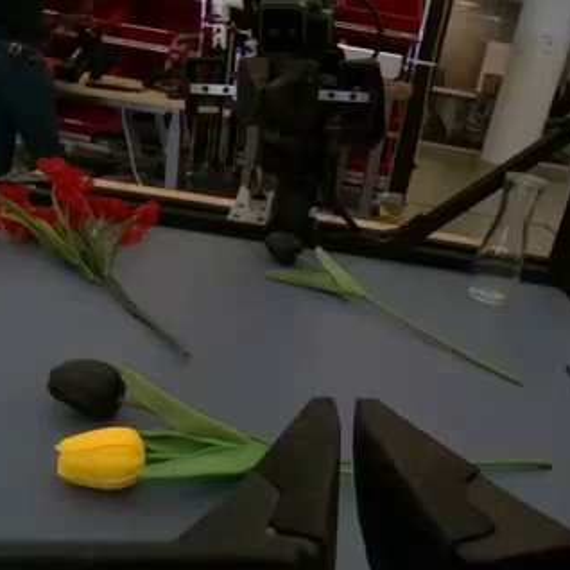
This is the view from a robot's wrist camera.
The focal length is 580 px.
What width must the gripper clear to close on the dark bud?
Probably around 3.4 cm.

What is the length of the dark bud at its widest or tallest, whichever is longer?
Probably 4.9 cm.

camera to the dark bud distance pls
36.1 cm, roughly.

